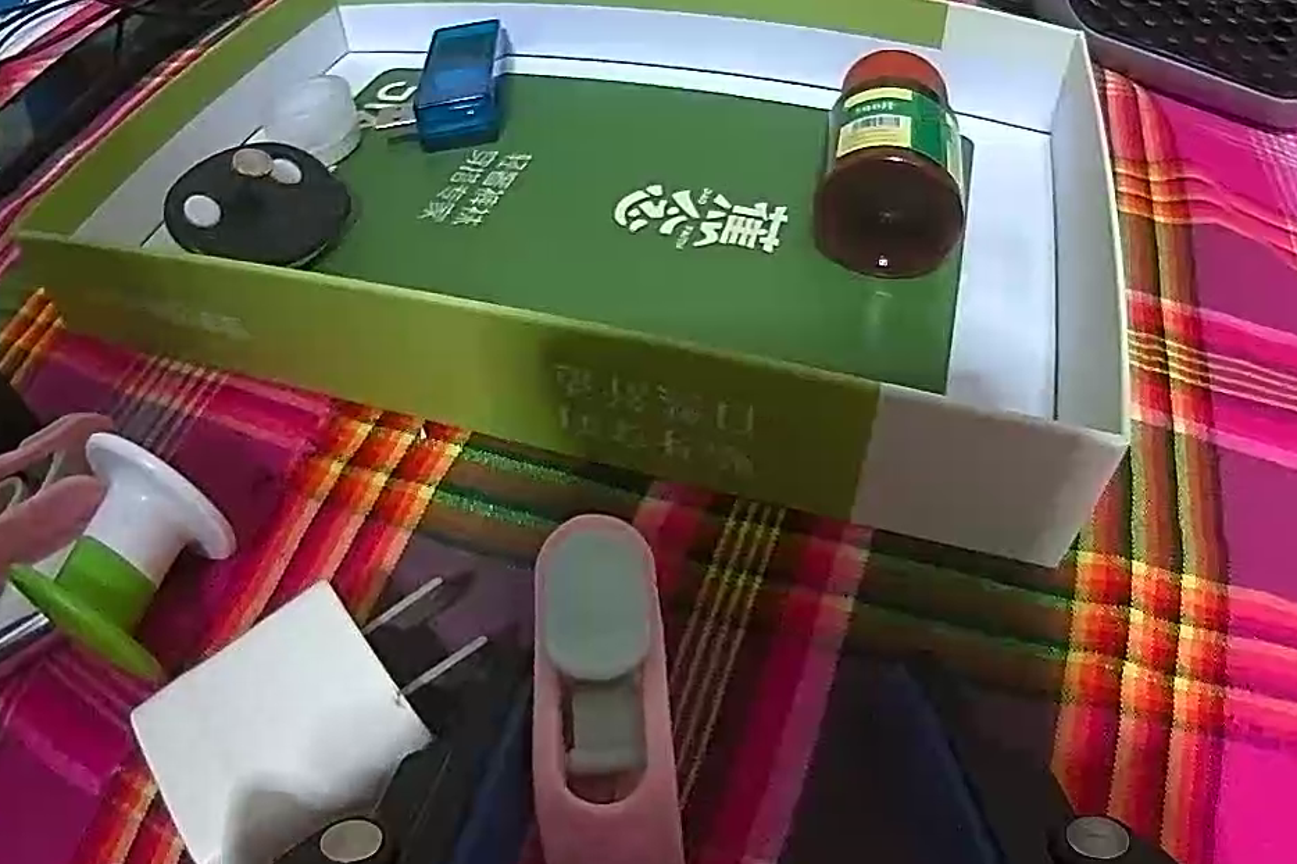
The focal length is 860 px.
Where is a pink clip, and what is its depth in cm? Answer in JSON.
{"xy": [632, 835], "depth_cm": 10.1}
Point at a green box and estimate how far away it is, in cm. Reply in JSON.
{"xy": [994, 452], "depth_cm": 11.9}
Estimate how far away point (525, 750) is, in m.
0.100
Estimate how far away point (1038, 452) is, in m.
0.116
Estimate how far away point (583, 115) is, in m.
0.220
